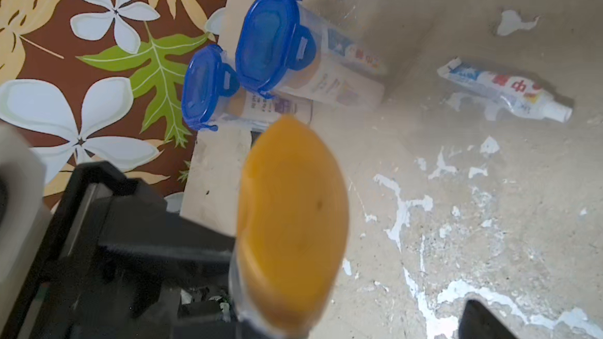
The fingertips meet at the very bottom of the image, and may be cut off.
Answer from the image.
range to the small white toothpaste tube from gripper tips - 249 mm
the blue clip lid located at column 209, row 80 left-right relation to gripper - left
the blue clip lid located at column 209, row 80 range from camera - 369 mm
